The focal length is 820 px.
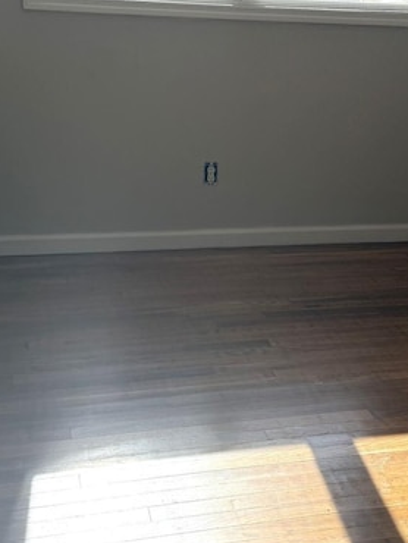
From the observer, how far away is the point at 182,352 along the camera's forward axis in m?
3.09

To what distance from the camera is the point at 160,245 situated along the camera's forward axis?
13.8ft

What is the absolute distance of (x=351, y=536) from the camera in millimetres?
2122

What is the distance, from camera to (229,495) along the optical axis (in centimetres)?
227

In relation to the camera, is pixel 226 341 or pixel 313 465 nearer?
pixel 313 465

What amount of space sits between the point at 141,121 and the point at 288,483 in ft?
7.25

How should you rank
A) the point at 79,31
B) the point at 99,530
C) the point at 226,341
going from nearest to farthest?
the point at 99,530, the point at 226,341, the point at 79,31

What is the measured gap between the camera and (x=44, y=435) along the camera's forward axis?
2.55 metres

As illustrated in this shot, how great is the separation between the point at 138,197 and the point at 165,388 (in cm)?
151

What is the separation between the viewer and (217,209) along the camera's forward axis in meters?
4.23

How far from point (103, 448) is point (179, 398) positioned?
38 centimetres

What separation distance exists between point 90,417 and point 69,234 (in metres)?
1.61

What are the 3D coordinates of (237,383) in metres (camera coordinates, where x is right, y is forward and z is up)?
(0.12, 2.87, -0.39)

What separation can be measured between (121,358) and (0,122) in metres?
1.47

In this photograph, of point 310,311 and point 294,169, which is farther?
point 294,169

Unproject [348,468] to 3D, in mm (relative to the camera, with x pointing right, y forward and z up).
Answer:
(427, 2400, -579)

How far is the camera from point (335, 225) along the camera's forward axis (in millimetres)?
4379

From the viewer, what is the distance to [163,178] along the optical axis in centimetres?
411

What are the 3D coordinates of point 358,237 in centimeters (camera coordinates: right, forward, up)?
(85, 441, 19)

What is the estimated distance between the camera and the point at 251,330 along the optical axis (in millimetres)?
3290

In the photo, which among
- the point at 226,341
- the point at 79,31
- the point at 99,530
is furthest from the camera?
the point at 79,31

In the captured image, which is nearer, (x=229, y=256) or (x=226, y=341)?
(x=226, y=341)

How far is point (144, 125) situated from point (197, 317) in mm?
1119
